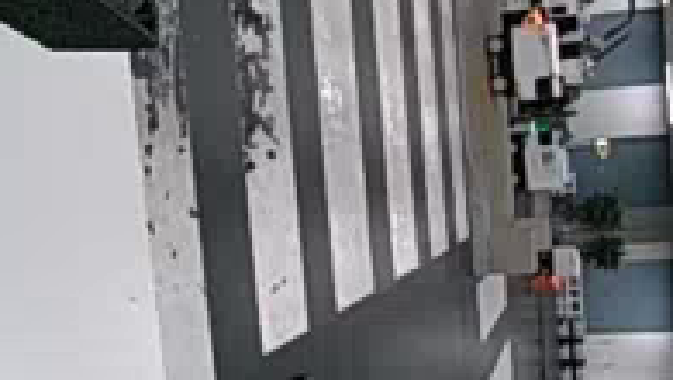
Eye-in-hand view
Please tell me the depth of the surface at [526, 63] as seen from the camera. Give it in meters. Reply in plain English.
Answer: The distance from the camera to the surface at [526, 63] is 7.116 meters.
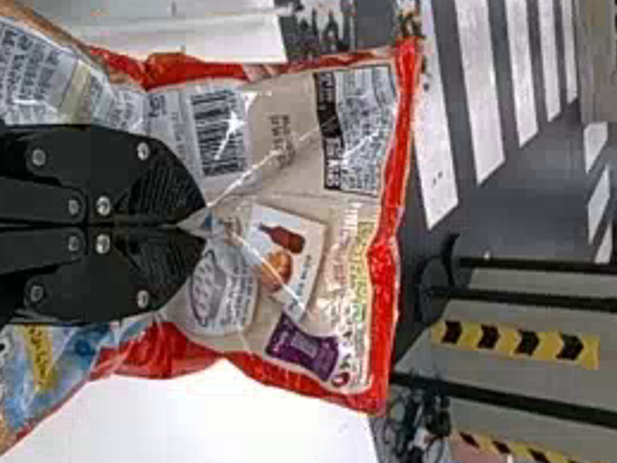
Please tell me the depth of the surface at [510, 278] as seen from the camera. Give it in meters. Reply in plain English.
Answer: The distance from the camera to the surface at [510, 278] is 3.118 meters.
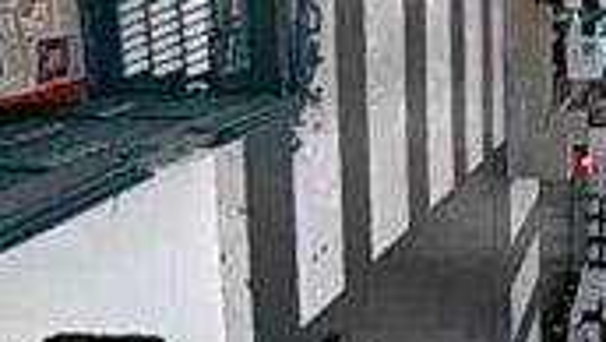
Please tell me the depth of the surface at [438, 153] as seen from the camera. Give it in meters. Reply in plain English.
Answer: The distance from the camera to the surface at [438, 153] is 4.375 meters.
